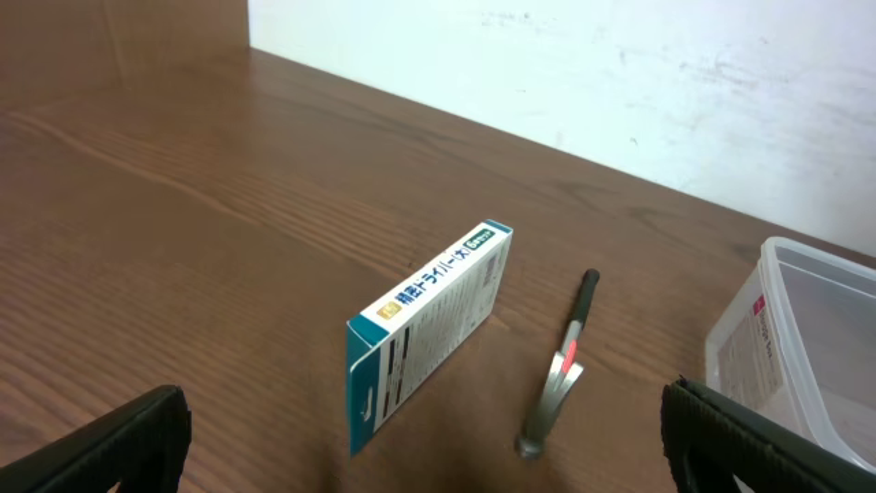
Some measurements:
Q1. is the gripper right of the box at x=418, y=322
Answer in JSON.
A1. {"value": true}

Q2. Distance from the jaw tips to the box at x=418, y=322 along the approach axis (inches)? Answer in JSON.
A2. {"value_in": 4.6}

